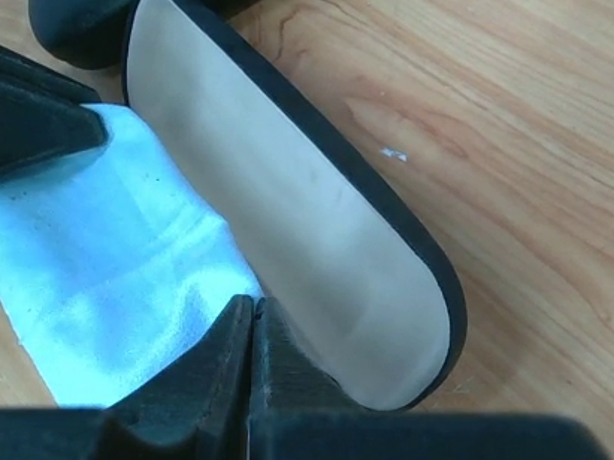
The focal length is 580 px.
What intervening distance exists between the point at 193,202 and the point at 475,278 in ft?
0.292

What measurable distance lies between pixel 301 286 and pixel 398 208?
0.043 metres

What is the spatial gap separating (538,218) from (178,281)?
0.108 metres

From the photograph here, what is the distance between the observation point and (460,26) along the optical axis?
198mm

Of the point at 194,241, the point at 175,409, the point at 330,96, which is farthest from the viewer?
the point at 330,96

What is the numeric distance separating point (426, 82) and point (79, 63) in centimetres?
13.5

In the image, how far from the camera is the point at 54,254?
176 mm

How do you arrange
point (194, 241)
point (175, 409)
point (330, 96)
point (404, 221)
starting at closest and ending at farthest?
point (175, 409) → point (404, 221) → point (194, 241) → point (330, 96)

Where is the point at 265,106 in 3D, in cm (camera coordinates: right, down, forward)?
(-1.2, -3.5, 16.7)

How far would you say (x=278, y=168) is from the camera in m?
0.171

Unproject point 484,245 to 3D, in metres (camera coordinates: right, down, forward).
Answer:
(0.054, 0.005, 0.178)

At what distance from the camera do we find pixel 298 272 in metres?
0.174

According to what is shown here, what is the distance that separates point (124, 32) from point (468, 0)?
123 millimetres

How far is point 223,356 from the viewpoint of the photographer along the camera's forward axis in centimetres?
10.0

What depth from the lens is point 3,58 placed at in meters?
0.176

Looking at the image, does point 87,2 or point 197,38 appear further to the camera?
point 87,2

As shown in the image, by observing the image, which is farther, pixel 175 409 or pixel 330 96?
pixel 330 96

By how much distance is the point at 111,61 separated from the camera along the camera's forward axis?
0.229 metres

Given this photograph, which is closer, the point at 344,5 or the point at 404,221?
the point at 404,221

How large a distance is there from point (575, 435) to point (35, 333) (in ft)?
0.526

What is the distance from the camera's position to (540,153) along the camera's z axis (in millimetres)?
179

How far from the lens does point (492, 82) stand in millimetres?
190

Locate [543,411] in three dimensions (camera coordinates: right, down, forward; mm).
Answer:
(67, 52, 168)
